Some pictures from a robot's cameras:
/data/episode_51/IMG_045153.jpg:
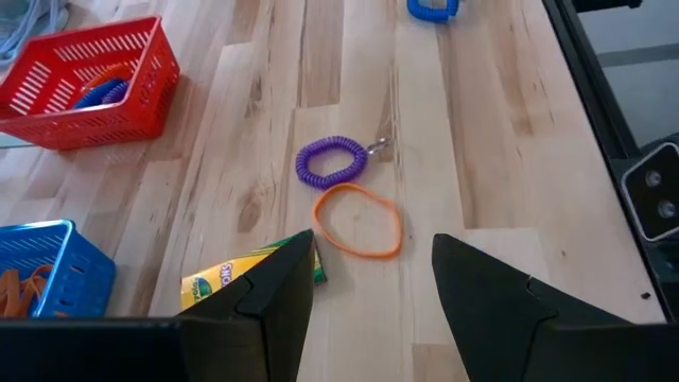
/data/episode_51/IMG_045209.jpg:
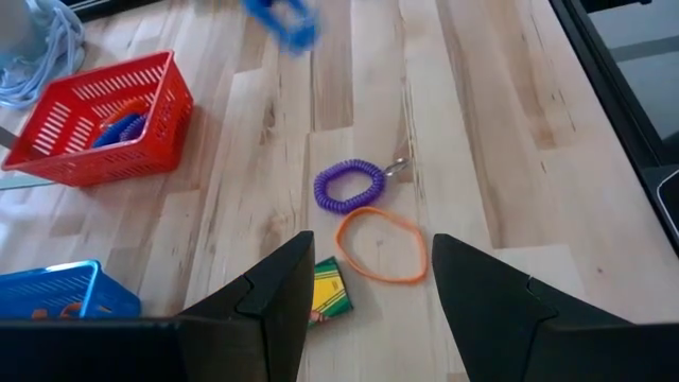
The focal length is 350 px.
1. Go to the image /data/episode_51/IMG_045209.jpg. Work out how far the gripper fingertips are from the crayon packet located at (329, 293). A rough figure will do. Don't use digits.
One hundred nineteen millimetres
